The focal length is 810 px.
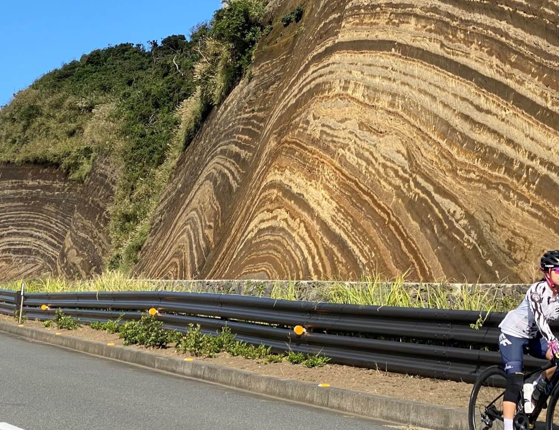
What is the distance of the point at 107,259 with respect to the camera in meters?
34.4

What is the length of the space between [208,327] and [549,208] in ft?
18.2

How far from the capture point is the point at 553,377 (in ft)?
19.6

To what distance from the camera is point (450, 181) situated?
1367 cm

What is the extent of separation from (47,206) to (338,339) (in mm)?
37737

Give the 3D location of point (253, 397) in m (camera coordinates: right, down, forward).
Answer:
(-0.29, 2.09, 9.23)

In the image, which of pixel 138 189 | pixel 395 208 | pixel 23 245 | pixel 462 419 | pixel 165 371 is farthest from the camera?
pixel 23 245

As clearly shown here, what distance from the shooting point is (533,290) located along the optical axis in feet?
19.8

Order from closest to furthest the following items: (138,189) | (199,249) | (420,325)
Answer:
1. (420,325)
2. (199,249)
3. (138,189)

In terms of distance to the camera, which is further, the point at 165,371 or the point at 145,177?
the point at 145,177

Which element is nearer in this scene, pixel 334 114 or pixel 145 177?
pixel 334 114

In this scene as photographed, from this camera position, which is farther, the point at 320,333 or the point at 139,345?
the point at 139,345

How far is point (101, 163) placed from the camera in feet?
136

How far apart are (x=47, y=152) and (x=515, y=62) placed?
122 feet

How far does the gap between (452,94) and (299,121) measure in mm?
4136

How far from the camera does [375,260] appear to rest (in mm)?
13874

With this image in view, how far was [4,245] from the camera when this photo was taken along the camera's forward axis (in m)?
45.1

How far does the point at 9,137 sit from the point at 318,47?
3758cm

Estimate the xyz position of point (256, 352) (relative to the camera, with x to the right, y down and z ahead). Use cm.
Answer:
(-32, 187, 1090)

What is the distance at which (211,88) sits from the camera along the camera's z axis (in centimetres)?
2978

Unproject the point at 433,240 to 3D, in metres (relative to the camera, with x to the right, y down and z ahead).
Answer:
(2.55, 0.43, 13.30)

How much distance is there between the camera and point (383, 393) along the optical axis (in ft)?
28.0

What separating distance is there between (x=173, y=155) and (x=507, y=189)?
22502 mm
